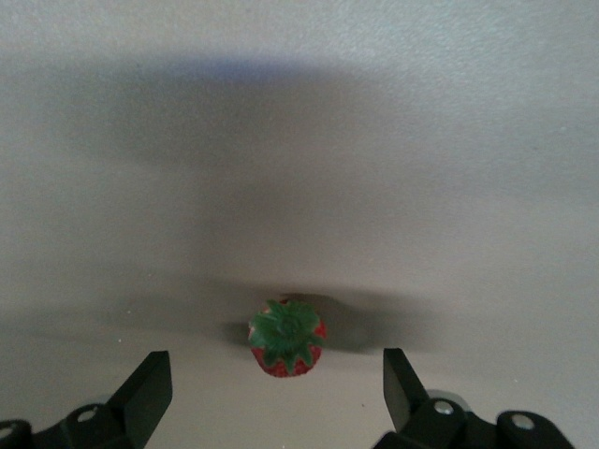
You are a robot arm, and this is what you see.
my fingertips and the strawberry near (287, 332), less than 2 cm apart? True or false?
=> False.
